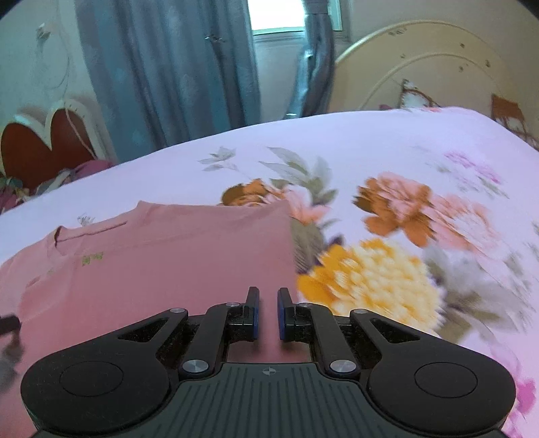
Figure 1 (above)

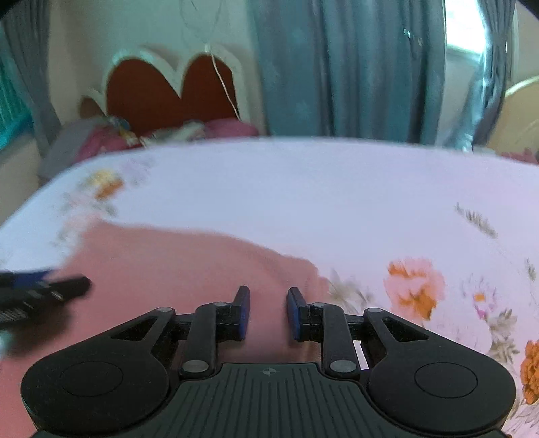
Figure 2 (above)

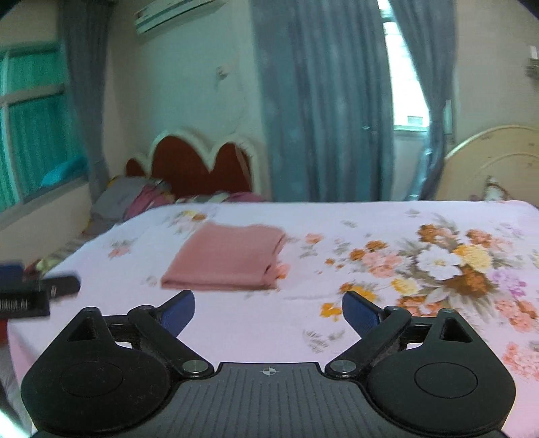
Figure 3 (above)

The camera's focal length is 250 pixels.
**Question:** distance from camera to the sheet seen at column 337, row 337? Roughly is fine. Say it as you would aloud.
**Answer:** thirty-four centimetres

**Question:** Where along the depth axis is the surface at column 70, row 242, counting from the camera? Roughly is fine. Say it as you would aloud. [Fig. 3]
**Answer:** one hundred fifty-seven centimetres

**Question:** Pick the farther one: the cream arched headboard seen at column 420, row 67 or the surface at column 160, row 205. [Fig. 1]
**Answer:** the cream arched headboard seen at column 420, row 67

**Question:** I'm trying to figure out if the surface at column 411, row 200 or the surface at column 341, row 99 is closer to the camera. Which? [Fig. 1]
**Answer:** the surface at column 411, row 200

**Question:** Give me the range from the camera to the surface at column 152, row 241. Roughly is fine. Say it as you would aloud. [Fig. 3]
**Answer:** seventy-three centimetres

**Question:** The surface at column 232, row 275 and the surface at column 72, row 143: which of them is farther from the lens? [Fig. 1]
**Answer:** the surface at column 72, row 143

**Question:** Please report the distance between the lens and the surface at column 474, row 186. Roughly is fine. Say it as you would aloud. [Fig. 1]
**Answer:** twenty-five centimetres

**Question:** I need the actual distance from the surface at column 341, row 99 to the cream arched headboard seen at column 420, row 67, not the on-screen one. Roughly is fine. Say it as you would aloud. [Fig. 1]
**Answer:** fifty-four centimetres

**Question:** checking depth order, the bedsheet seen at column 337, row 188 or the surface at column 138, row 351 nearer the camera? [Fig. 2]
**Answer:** the surface at column 138, row 351

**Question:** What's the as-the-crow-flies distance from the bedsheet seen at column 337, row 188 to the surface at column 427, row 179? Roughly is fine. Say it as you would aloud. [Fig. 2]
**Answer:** eleven centimetres

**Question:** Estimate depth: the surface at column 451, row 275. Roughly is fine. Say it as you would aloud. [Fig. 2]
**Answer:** fourteen centimetres

